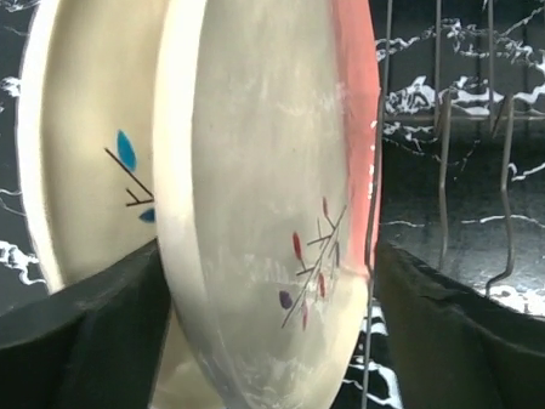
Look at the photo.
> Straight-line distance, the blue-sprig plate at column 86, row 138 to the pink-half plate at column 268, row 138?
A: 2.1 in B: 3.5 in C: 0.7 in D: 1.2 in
A: 2.1 in
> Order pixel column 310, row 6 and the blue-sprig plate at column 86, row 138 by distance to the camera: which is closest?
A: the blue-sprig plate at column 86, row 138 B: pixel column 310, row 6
A: the blue-sprig plate at column 86, row 138
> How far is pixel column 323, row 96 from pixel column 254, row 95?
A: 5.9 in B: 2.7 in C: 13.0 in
B: 2.7 in
